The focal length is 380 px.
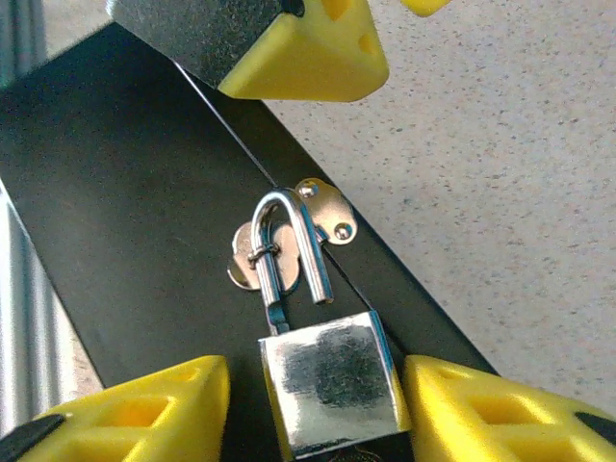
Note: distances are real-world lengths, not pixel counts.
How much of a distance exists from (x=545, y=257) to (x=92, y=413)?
0.974 ft

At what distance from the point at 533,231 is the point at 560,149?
7.5 cm

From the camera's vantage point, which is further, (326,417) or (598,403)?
(598,403)

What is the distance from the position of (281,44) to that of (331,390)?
73 mm

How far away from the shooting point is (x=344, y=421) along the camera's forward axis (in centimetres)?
8.1

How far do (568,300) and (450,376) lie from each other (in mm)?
240

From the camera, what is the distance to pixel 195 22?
0.079 metres

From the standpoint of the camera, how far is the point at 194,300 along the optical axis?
10.6 cm

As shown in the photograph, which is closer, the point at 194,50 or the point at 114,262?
the point at 194,50

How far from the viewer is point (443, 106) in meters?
0.319

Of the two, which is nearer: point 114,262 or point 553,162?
point 114,262

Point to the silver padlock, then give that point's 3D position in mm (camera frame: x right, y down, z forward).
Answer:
(331, 380), at (5, 32, 84)

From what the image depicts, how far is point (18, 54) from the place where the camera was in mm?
379

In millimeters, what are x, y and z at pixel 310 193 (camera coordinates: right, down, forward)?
(0, -12, 108)

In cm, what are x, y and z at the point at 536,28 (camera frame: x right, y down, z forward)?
(20.4, -18.6, 33.5)

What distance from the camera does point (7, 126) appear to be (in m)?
0.130

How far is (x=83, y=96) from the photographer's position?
13.0 cm

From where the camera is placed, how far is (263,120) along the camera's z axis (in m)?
0.118
